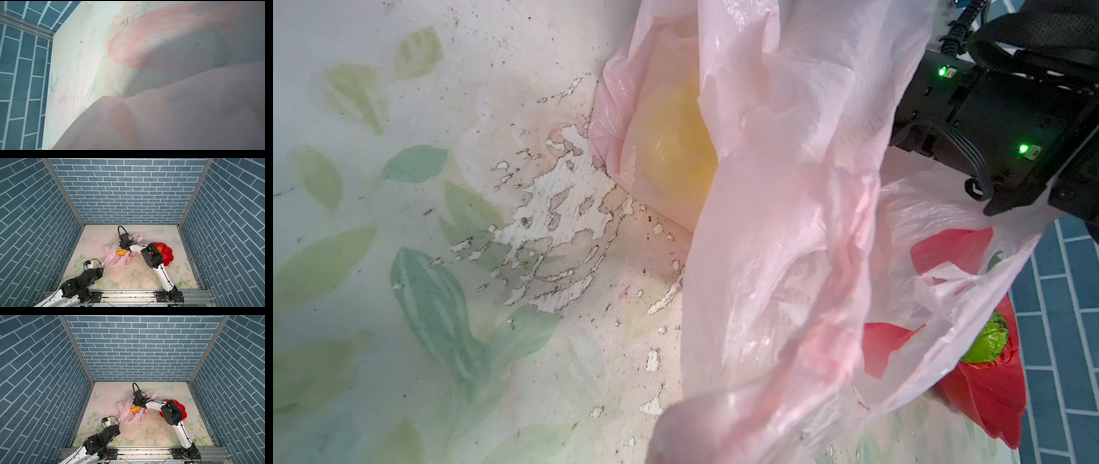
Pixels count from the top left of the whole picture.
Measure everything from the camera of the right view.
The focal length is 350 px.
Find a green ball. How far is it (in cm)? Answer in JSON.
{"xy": [986, 345], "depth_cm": 38.0}
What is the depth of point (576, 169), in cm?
21.0
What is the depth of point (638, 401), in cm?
20.4
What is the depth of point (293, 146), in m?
0.143
